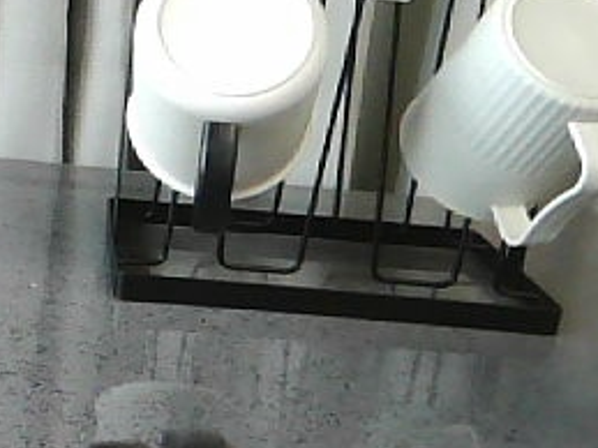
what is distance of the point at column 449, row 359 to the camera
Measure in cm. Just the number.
53.2
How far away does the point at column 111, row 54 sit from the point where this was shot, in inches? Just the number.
29.6
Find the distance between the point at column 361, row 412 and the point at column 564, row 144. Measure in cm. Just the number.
15.4
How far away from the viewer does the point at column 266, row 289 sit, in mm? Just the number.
554
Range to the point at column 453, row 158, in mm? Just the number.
552
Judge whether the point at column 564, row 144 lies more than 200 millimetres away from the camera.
yes
